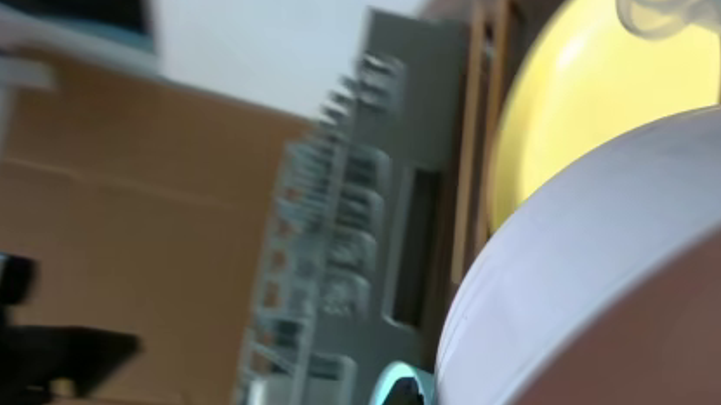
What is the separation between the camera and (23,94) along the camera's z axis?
42.59 inches

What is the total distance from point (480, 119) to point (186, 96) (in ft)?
2.72

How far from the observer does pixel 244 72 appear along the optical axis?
107.3cm

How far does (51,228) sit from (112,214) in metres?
0.10

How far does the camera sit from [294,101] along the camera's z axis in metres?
1.16

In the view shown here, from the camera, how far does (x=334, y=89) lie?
1.07 meters

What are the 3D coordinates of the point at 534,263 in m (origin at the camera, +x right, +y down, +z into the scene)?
(0.023, 0.008, 0.073)

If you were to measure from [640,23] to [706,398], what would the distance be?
99 millimetres

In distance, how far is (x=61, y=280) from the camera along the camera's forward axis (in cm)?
103.7

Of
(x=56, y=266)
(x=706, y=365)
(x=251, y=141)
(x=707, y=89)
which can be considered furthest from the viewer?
(x=251, y=141)

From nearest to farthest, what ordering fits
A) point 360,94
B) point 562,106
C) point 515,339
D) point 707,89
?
point 515,339, point 707,89, point 562,106, point 360,94

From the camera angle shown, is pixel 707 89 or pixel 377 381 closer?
pixel 707 89

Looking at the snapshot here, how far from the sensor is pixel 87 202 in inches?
42.24

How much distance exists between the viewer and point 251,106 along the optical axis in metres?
1.19

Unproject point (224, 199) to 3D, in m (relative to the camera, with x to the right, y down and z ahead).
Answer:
(-0.260, -0.006, 1.142)

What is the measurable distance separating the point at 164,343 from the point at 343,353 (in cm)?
67.9

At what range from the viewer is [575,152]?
12.63 inches

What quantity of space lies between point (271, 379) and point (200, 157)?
635 mm

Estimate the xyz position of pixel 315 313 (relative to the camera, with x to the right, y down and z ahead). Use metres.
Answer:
(-0.037, 0.095, 0.488)

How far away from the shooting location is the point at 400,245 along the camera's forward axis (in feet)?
1.69

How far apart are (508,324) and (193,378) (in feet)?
3.57

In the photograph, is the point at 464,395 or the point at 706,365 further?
the point at 706,365

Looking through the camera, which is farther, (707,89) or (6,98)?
(6,98)
